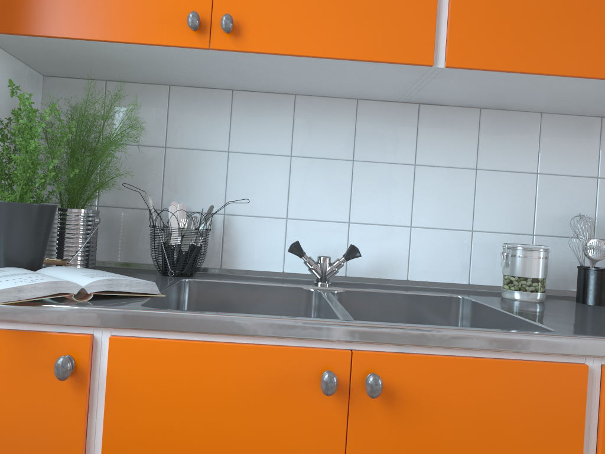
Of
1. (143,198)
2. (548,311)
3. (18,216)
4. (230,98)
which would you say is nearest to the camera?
(18,216)

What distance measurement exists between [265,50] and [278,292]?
2.00 feet

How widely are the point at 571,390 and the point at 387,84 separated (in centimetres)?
85

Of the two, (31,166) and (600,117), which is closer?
(31,166)

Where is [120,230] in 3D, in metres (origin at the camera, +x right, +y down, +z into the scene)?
(-0.49, 0.03, 1.55)

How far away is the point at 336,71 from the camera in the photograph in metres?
1.31

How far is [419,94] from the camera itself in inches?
58.0

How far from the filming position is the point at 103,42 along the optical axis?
1207 millimetres

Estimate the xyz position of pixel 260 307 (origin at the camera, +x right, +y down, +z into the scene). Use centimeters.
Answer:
(-7, 23, 138)

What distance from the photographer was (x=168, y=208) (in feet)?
5.08

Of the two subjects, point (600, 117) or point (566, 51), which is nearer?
point (566, 51)

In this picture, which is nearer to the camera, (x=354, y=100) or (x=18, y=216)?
(x=18, y=216)

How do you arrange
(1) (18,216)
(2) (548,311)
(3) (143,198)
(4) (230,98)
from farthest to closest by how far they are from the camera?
(4) (230,98) > (3) (143,198) > (2) (548,311) > (1) (18,216)

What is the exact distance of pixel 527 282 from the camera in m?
1.37

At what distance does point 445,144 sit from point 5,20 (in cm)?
120

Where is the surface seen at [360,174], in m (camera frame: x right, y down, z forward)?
(0.22, -0.14, 1.57)

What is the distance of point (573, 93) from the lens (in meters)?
1.36

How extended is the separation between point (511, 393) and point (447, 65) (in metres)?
0.73

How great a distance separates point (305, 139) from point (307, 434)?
2.97 feet

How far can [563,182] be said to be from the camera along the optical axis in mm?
1586

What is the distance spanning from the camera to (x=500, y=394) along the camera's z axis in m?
0.90

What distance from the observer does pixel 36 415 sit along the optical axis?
2.87 ft

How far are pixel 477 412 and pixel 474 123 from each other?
37.5 inches
